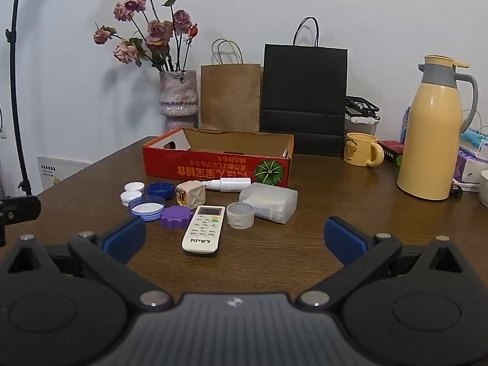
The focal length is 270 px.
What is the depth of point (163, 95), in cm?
86.0
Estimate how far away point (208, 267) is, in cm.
32.9
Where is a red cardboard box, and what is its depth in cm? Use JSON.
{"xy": [217, 169], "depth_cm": 57.5}
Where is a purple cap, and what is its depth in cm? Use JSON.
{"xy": [176, 215], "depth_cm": 41.8}
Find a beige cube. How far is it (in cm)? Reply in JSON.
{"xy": [190, 193], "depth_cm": 46.4}
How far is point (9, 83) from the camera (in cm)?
114.2
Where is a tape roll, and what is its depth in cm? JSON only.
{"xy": [240, 215], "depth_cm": 41.2}
